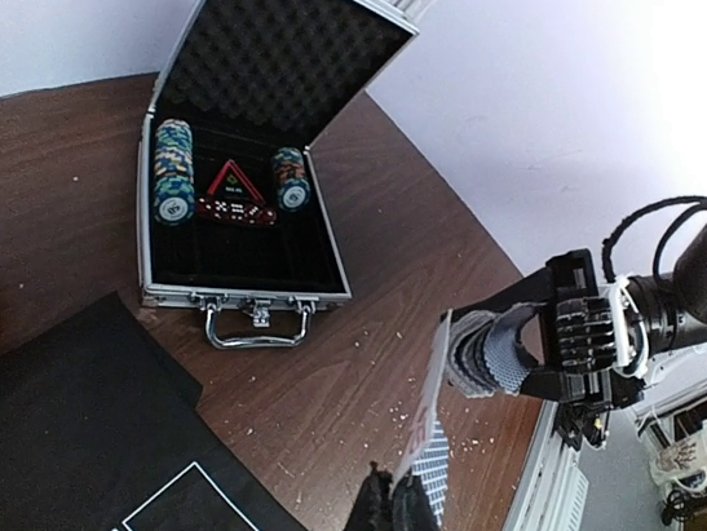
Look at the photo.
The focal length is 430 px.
Estimate the true distance between the point at column 471, row 366 and the point at column 124, row 69. I need it in millimeters. Just the number. -> 506
Estimate depth: the point at column 471, row 366. I need it in millimeters. Just the number. -> 216
Give me the depth of the point at column 644, row 271. I need it in millimeters. Just the number. -> 700
If you stretched a string from the point at column 670, row 54 straight to the point at column 273, row 242, how long would it be, in millimeters? Just the number. -> 710
what is distance of the point at column 126, row 96 to the camera
I need it in millimeters. Just the number. -> 440
How far does the camera sit from the point at column 124, row 69, in millimeters? Just the number. -> 448
Which is more close to camera, the point at column 670, row 54 or the point at column 273, row 242? -> point at column 273, row 242
